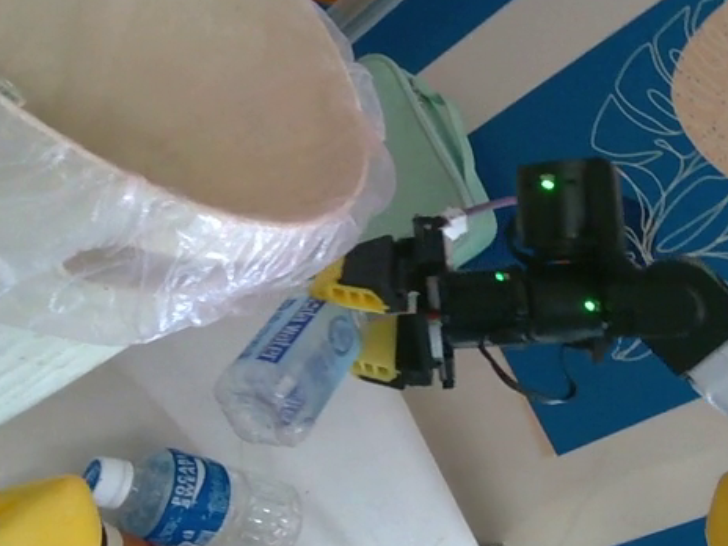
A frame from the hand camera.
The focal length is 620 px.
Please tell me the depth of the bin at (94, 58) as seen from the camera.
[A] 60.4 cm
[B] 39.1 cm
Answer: [B] 39.1 cm
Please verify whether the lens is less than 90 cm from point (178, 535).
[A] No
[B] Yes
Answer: [B] Yes
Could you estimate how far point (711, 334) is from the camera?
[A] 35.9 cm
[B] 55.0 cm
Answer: [A] 35.9 cm
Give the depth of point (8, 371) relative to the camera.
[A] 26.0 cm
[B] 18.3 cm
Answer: [A] 26.0 cm
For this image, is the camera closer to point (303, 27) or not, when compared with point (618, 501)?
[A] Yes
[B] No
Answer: [A] Yes
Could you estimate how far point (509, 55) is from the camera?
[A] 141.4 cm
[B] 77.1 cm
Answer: [B] 77.1 cm
